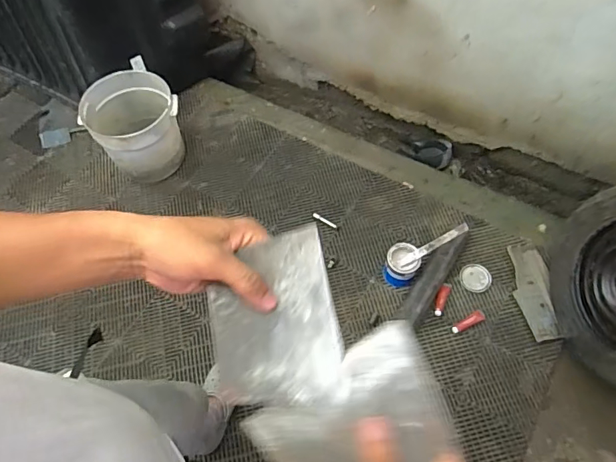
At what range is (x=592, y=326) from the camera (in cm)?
133.5

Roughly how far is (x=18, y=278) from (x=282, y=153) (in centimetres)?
155.5

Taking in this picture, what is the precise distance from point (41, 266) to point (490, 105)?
1.679m

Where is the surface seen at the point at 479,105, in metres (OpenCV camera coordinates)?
(0.639, -0.467, 1.749)

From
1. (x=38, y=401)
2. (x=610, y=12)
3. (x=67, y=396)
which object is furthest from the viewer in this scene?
(x=610, y=12)

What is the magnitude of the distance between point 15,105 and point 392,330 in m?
2.299

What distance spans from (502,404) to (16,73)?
7.600 feet

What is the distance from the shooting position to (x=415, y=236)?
5.487ft

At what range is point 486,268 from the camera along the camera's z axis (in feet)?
5.215

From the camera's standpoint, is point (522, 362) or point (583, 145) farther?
point (583, 145)

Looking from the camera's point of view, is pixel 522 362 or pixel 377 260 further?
pixel 377 260

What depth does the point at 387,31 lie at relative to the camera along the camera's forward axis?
5.580ft

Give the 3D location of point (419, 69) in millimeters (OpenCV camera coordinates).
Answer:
(420, -608, 1762)

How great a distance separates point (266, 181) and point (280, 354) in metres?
1.464

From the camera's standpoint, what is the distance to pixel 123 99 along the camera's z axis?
1.733 m

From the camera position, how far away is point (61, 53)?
1.751 meters

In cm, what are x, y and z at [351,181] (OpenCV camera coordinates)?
(16.8, -19.1, 180.2)

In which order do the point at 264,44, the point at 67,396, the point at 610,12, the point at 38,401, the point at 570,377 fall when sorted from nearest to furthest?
the point at 38,401 → the point at 67,396 → the point at 610,12 → the point at 570,377 → the point at 264,44

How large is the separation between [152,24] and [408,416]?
1816mm

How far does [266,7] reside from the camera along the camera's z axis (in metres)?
1.933

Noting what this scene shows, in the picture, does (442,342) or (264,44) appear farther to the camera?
(264,44)

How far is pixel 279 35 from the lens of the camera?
2007mm

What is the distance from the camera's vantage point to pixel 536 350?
1.441 m
